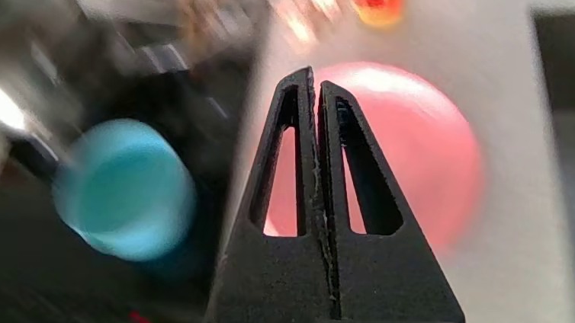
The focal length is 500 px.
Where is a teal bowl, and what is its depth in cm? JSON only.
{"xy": [124, 190], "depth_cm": 48.7}
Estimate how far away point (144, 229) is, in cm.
44.0
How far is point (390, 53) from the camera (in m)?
0.517
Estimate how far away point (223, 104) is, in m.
0.540
